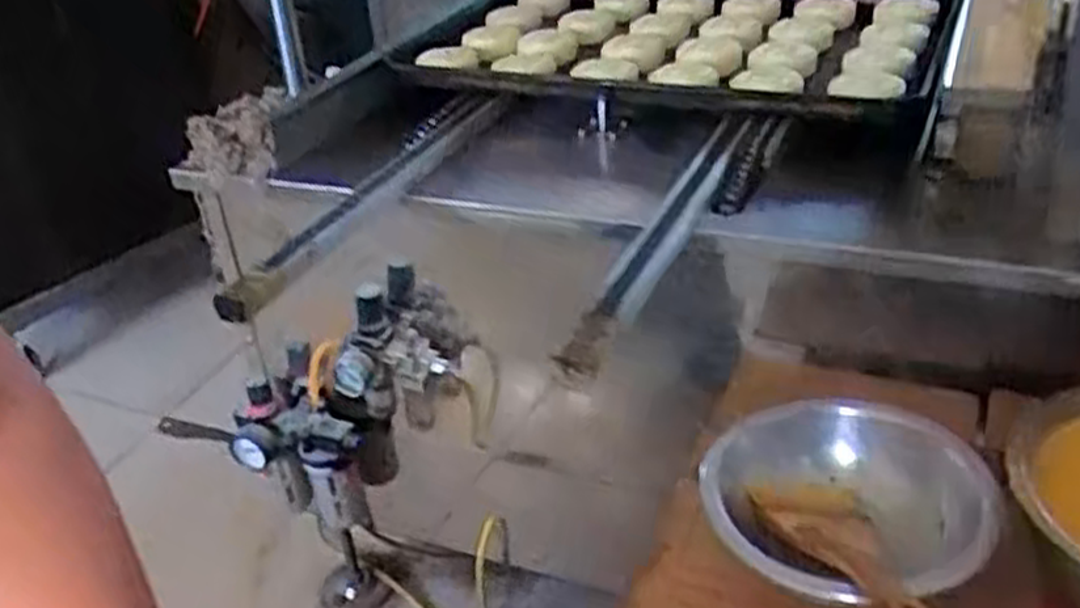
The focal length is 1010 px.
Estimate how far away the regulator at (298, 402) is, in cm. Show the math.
Endpoints: (432, 284), (293, 510)
Actual size ~ 29.8 cm
Size in pixels = sqrt((432 - 293)**2 + (510 - 284)**2) = 265 px
Depth = focal length * actual size / size in pixels = 1010 * 29.8 / 265 = 113.6 cm
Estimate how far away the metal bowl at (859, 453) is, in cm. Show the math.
Endpoints: (699, 500), (1002, 500)
Actual size ~ 20.1 cm
Size in pixels = 1002 - 699 = 303 px
Depth = focal length * actual size / size in pixels = 1010 * 20.1 / 303 = 67.0 cm
